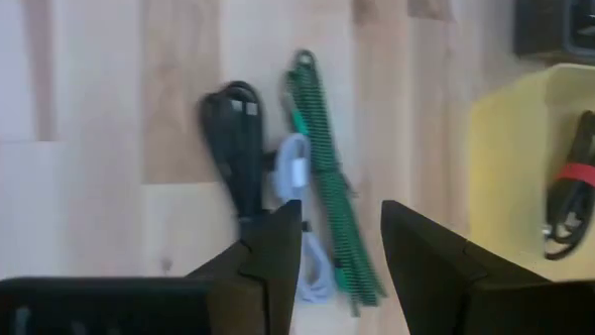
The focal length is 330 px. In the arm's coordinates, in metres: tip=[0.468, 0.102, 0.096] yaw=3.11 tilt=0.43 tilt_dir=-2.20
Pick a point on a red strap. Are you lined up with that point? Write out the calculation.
Red strap: pixel (578, 172)
Where the gripper would land: (291, 185)
Offset right in the image ≈ 0.223 m
Offset up in the image ≈ 0.004 m
Image right, in the arm's axes = (cos(yaw), sin(yaw)) = (cos(3.11), sin(3.11)) = (-1.000, 0.032)
Image up, in the arm's axes = (-sin(yaw), cos(yaw)) = (-0.032, -1.000)
Move = offset right × image right + offset up × image up = 0.223 × (-1.000, 0.032) + 0.004 × (-0.032, -1.000) = (-0.223, 0.003) m
Goal = tip + move = (0.468, 0.102) + (-0.223, 0.003) = (0.245, 0.105) m
Distance to move = √((-0.223)² + 0.003²) = 0.223 m
Lined up (within 0.02 m)? 0.223 ≥ 0.02, so no
